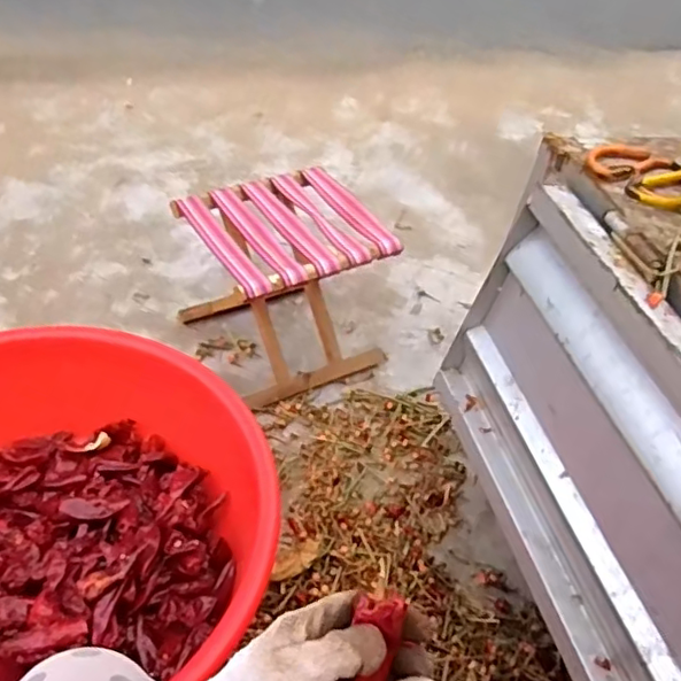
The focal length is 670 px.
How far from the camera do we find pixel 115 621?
74.3 cm

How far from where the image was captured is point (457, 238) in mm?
1515

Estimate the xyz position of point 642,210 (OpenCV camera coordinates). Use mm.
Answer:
(284, -119, 654)

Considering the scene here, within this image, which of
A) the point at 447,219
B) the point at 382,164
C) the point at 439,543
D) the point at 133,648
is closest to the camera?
the point at 133,648

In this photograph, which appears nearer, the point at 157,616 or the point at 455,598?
the point at 157,616

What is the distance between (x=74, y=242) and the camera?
1400mm

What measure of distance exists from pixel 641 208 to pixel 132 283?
3.176ft

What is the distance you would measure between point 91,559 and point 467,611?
1.670 feet

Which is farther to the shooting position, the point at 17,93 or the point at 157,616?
the point at 17,93

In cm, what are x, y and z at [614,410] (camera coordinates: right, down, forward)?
(24.5, 6.5, 60.3)

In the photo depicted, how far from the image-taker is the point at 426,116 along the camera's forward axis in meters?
1.917

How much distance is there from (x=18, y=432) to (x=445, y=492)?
2.199ft

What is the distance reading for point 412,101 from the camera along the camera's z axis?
197.6 centimetres

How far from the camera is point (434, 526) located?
3.272 ft

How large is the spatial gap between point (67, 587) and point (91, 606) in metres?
0.044

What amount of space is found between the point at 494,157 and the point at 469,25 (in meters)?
0.851

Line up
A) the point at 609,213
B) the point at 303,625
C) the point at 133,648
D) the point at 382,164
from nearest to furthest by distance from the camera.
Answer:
the point at 303,625 < the point at 609,213 < the point at 133,648 < the point at 382,164

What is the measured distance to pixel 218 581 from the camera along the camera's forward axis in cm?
83.4

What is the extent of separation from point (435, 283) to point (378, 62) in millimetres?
1059

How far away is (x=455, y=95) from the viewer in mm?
2004

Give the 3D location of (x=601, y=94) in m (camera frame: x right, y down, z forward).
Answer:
(0.770, -0.719, 2.087)

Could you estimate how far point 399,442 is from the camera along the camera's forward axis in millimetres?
1098

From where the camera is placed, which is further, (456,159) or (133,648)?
(456,159)
